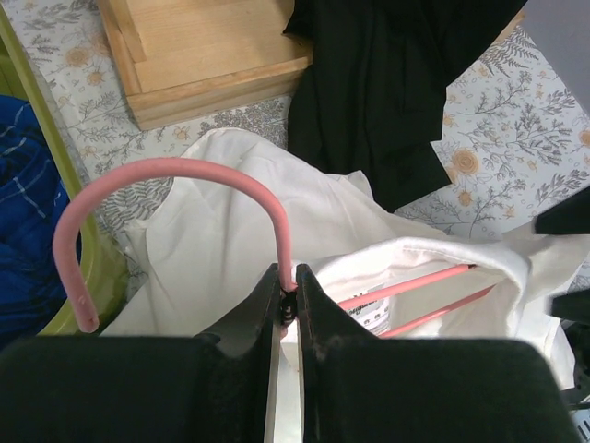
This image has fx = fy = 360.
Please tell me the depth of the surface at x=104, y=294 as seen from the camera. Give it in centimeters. Around 30.4 cm
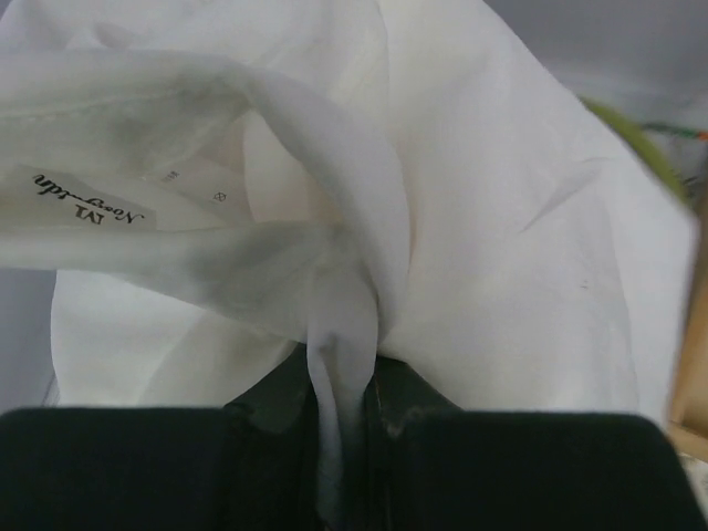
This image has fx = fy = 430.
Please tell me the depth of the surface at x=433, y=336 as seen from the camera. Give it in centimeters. Around 12.2 cm
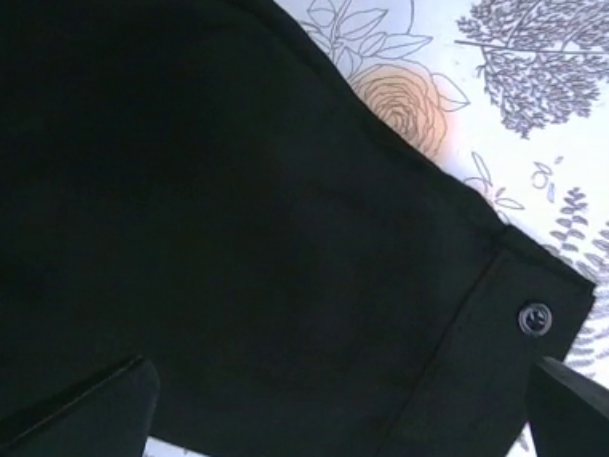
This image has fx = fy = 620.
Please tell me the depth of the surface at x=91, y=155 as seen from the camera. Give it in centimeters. Around 20.7 cm
